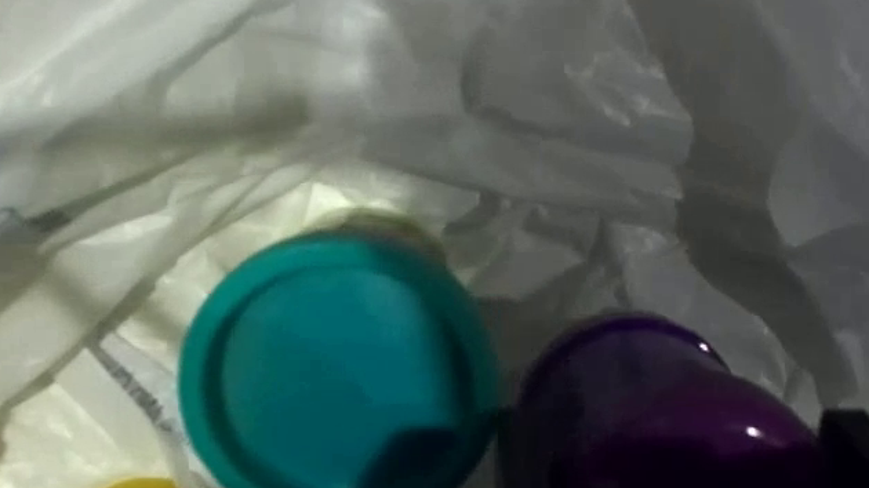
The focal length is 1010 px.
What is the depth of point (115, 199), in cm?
17.0
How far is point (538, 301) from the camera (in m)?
0.209
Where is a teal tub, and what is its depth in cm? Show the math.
Position in the image: (340, 382)
Endpoints: (207, 468), (471, 295)
Size in pixels = √((471 - 207)² + (468 - 295)²) = 316 px
Actual size ≈ 5.0 cm
Distance = focal length × actual size / size in pixels = 1010 × 5.0 / 316 = 16.0 cm
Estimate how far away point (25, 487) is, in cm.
22.0
